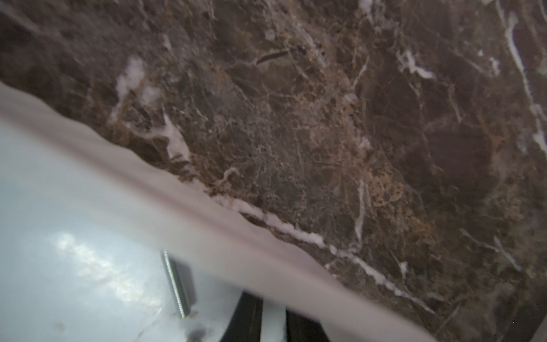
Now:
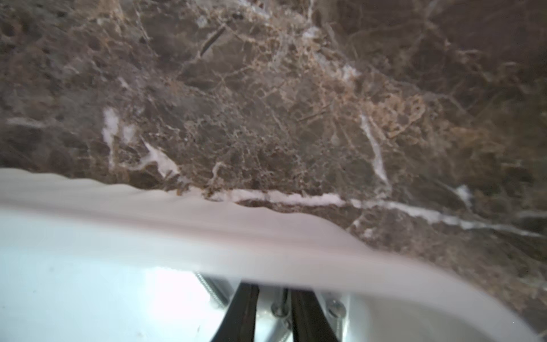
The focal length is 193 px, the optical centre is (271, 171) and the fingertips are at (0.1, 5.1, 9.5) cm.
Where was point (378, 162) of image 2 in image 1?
[359, 222]
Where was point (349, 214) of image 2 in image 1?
[325, 257]
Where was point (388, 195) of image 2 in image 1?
[357, 252]
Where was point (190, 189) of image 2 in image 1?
[193, 182]
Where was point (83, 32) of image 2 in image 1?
out of view
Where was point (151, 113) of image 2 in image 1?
[185, 89]
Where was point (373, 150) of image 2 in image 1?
[359, 211]
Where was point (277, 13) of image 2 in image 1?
[332, 67]
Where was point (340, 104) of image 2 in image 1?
[350, 164]
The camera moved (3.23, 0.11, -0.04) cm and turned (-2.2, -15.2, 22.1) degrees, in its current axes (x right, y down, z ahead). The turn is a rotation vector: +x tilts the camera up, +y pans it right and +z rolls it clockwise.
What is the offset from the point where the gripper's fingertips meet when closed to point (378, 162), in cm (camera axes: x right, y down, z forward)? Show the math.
Same point in image 1: (359, 222)
Lens distortion: small
Without the rotation = (359, 222) rotated by (2.2, 15.2, -22.1) degrees = (444, 169)
Shift in x = 444 − 378 = 66 px
Pixels from centre = 444 − 271 = 173 px
Depth = (focal length × move right − pixels from centre × move ahead) / shift = (193 × 3.23 − 173 × (-0.04)) / 66 = (623.39 − (-6.92)) / 66 = 630.31 / 66 = 9.6 cm
Right of the camera = (x − centre x) × depth / focal length = (378 − 271) × 9.6 / 193 = 5.3 cm
Down from the camera = (y − centre y) × depth / focal length = (162 − 171) × 9.6 / 193 = -0.4 cm
Offset = (right, down, depth) − fingertips = (5.3, -0.4, 9.6) − (0.1, 5.1, 9.5) = (5.2, -5.5, 0.1) cm
Between the fingers? no
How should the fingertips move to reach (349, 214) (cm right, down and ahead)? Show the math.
Same point in image 1: (325, 257)
Lens distortion: small
Without the rotation = (325, 257) rotated by (2.2, 15.2, -22.1) degrees = (416, 220)
Shift in x = 416 − 349 = 67 px
Pixels from centre = 416 − 271 = 145 px
Depth = (focal length × move right − pixels from centre × move ahead) / shift = (193 × 3.23 − 145 × (-0.04)) / 67 = (623.39 − (-5.8)) / 67 = 629.19 / 67 = 9.4 cm
Right of the camera ≈ 3.8 cm
Down from the camera ≈ 1.9 cm
Offset = (right, down, depth) − fingertips = (3.8, 1.9, 9.4) − (0.1, 5.1, 9.5) = (3.7, -3.2, -0.1) cm
Between the fingers? no
